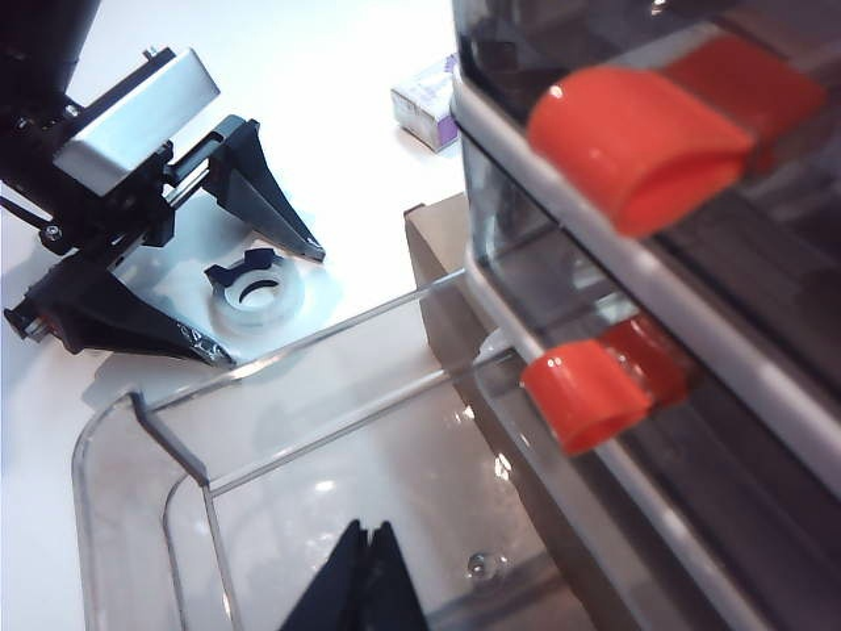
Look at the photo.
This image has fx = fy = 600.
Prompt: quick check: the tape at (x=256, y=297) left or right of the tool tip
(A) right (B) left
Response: B

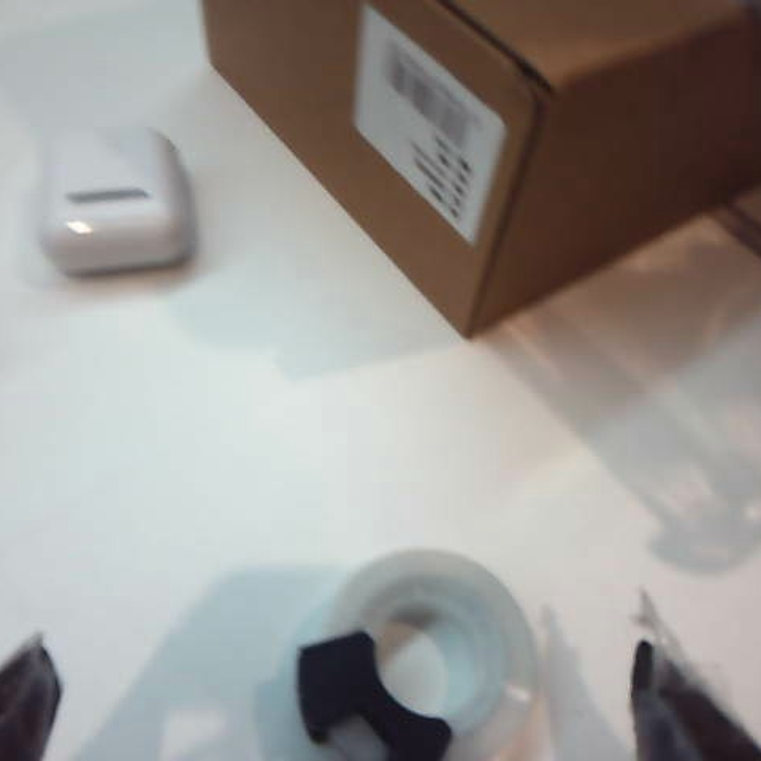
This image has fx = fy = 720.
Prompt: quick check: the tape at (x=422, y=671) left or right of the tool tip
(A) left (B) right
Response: B

